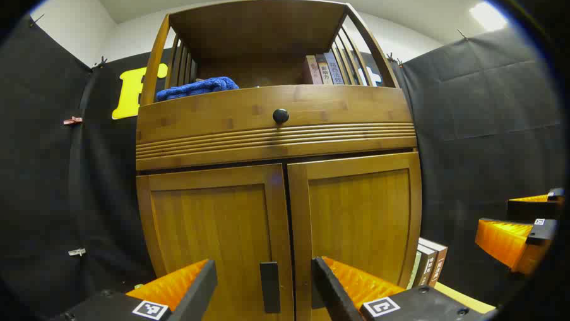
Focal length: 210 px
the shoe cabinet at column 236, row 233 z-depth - 12.6 in
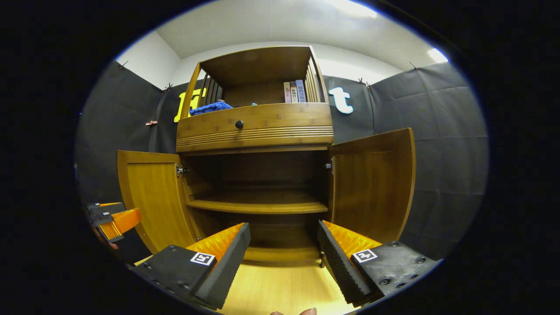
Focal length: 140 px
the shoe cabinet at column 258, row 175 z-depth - 32.9 in
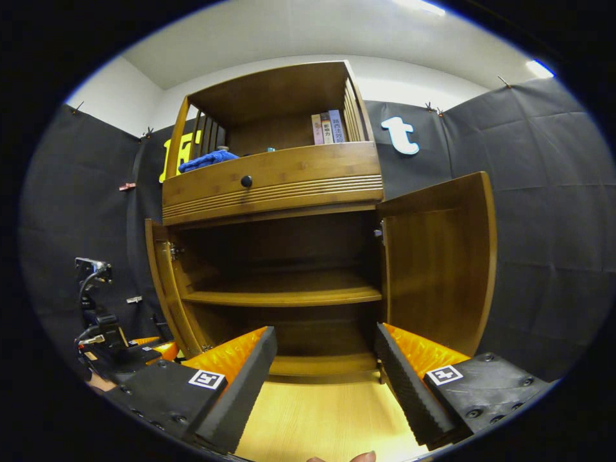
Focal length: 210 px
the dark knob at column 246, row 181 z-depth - 16.4 in
